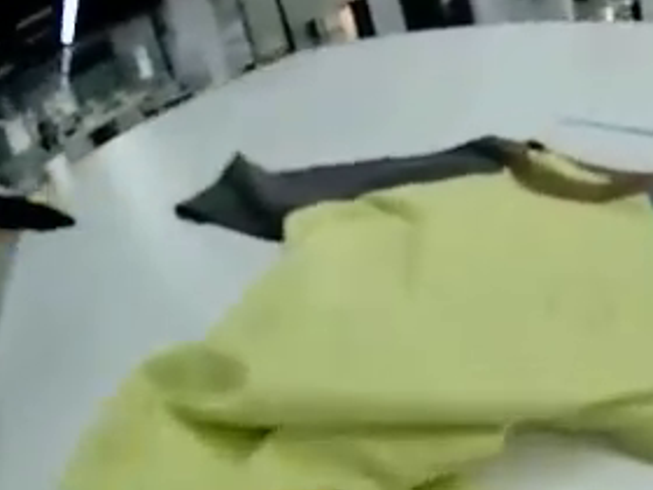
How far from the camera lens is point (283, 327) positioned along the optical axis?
0.23 metres

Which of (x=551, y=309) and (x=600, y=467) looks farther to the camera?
(x=551, y=309)

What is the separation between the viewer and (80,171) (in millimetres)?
1305

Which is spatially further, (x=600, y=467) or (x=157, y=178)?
(x=157, y=178)

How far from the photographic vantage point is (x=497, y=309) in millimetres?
203

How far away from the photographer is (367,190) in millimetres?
390

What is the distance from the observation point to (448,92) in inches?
23.72

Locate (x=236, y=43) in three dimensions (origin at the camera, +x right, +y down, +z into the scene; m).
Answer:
(-1.237, -2.499, 5.762)

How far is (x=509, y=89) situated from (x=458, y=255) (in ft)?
1.26

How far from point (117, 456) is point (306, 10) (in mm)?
6060

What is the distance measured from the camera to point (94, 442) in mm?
193

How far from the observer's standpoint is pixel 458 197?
0.999 ft

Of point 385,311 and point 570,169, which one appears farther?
point 570,169

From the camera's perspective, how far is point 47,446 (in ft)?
0.88

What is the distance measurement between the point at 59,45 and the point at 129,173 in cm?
558.2

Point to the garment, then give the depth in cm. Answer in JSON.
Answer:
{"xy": [479, 334], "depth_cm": 19.1}

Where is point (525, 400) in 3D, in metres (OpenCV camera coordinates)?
(0.066, 0.053, 0.150)

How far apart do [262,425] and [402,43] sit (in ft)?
3.71
